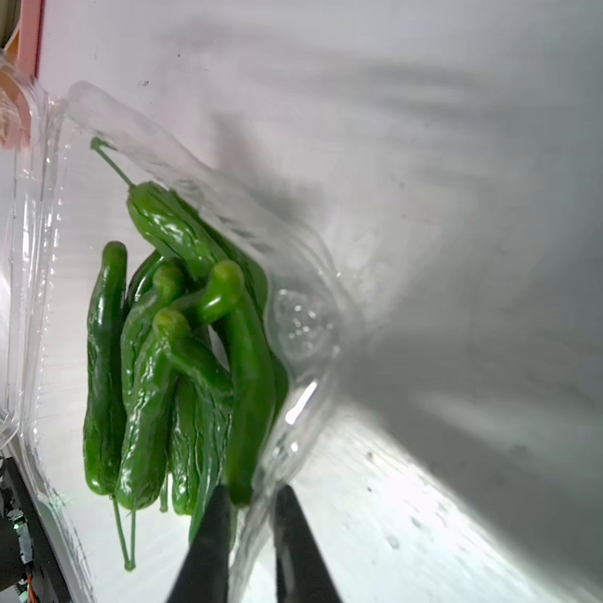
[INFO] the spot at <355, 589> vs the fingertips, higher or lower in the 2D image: lower
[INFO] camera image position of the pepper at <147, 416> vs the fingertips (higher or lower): higher
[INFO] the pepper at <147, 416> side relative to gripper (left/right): left
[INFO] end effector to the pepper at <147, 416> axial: 0.022 m
